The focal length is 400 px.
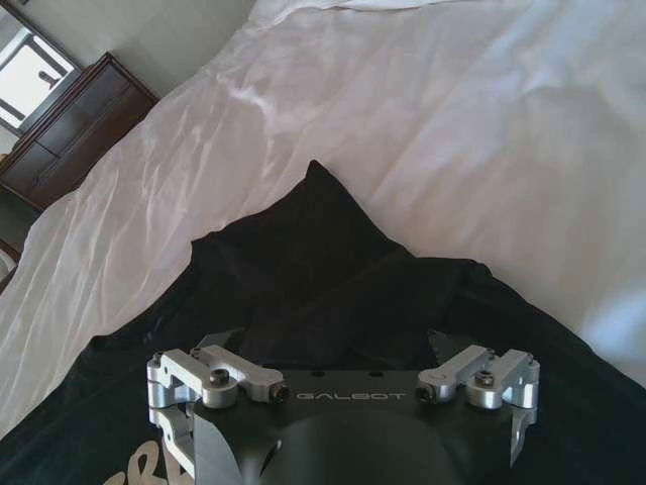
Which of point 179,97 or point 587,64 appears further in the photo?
point 179,97

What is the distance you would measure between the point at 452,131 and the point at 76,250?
0.796 m

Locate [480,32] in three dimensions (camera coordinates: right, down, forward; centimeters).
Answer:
(15.2, -20.0, 36.9)

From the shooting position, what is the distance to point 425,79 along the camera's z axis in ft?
1.246

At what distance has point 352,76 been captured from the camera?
50.5 centimetres

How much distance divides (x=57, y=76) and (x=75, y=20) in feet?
1.329

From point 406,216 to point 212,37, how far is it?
3.367m

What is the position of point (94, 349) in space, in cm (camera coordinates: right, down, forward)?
(-25.0, 11.5, 43.7)

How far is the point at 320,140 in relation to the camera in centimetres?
44.7

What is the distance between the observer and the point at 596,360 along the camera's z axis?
0.549ft

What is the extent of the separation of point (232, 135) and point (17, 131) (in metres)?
3.027

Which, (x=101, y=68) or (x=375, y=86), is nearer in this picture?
(x=375, y=86)

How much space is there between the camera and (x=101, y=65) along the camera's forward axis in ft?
8.279

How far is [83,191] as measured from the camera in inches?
49.08

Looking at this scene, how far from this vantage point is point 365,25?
1.890ft

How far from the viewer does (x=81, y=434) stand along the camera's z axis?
0.343 meters

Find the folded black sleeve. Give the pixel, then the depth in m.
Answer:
(323, 263), 0.324 m

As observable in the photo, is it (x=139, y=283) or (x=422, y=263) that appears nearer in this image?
(x=422, y=263)
